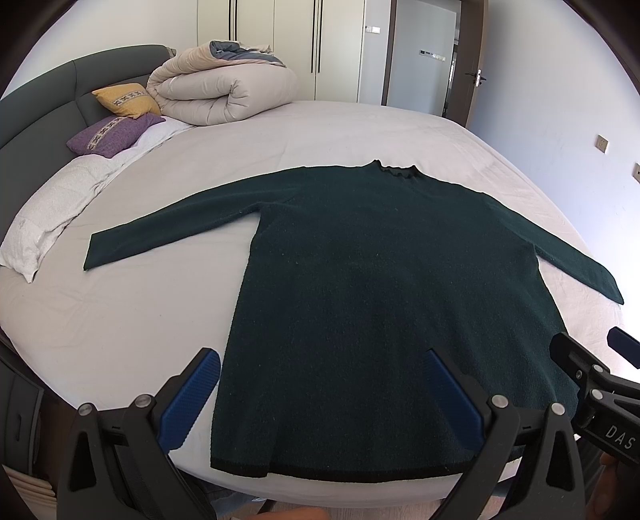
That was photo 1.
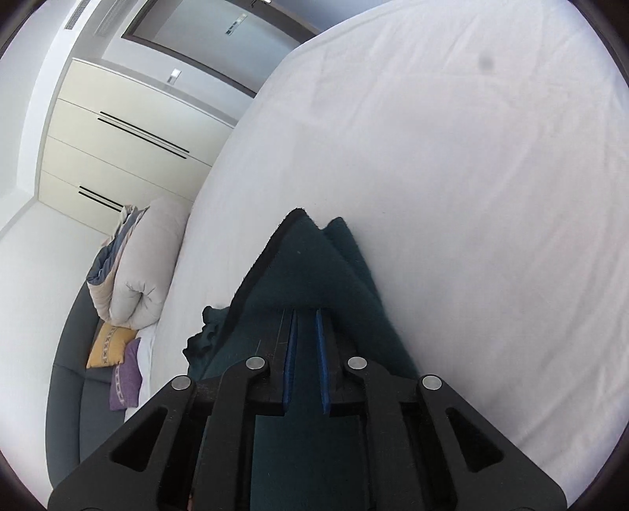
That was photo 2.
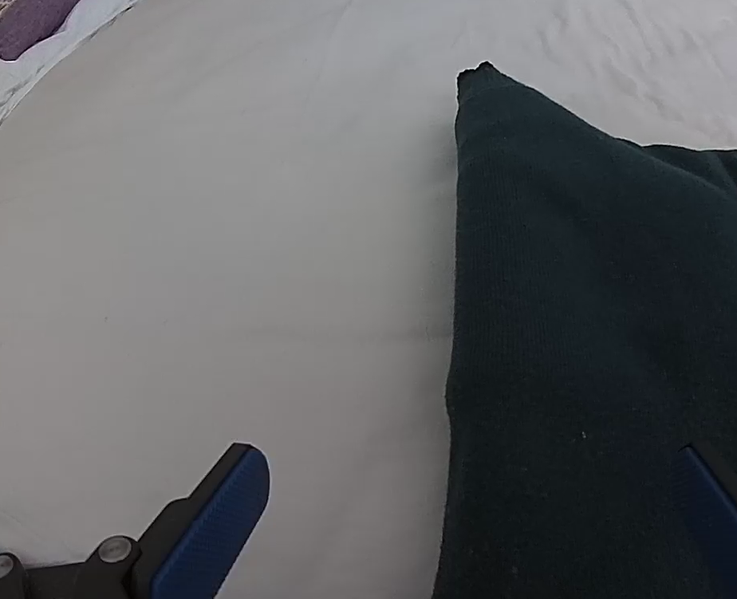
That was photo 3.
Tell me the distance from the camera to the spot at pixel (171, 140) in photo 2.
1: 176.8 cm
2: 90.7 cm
1: 176.8 cm
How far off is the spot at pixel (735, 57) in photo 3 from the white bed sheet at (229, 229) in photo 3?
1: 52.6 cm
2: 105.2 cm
1: 52.6 cm
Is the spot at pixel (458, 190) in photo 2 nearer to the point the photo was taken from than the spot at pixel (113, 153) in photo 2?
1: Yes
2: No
1: Yes
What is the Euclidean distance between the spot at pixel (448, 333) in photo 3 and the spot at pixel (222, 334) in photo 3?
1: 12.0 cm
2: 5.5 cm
1: 12.0 cm
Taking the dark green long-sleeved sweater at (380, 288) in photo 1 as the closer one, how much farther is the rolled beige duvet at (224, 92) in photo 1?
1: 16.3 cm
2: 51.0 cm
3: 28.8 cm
2: 51.0 cm
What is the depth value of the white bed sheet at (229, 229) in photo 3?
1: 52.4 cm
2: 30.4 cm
2: 30.4 cm
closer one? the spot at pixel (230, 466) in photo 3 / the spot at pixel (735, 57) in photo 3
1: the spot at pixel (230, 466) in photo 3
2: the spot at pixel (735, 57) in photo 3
1: the spot at pixel (230, 466) in photo 3
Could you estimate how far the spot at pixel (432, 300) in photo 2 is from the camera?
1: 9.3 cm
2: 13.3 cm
1: 9.3 cm
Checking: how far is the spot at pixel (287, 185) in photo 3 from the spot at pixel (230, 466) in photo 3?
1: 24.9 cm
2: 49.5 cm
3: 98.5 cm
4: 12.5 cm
1: 24.9 cm
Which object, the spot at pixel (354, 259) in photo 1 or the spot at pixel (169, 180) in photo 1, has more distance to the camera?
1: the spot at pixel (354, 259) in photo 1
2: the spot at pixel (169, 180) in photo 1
2: the spot at pixel (169, 180) in photo 1
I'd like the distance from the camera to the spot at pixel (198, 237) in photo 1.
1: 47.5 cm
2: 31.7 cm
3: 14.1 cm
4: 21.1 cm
2: 31.7 cm
